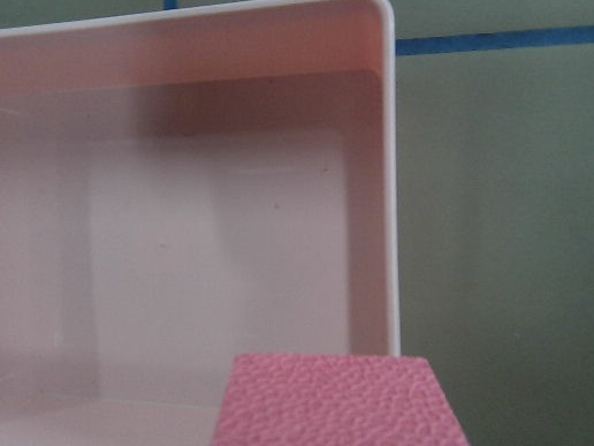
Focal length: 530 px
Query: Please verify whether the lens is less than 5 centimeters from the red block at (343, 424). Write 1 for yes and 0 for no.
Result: 0
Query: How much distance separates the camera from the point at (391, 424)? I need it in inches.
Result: 4.5 inches
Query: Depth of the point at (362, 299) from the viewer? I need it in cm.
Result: 34.0 centimeters
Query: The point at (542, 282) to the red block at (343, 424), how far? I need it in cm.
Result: 24.5 centimeters
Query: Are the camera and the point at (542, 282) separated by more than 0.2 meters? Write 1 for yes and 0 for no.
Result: 1
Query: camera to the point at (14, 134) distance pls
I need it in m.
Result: 0.391 meters
